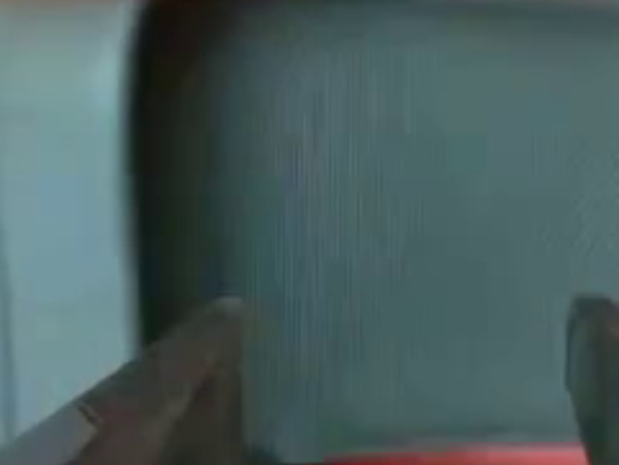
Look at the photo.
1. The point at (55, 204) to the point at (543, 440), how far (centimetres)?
11.1 centimetres
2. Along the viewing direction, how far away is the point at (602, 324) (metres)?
0.094 metres
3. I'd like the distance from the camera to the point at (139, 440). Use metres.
0.067 metres
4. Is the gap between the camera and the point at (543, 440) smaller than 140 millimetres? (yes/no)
no
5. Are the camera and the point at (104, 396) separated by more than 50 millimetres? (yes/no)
yes
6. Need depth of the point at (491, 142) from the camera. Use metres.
0.169 metres
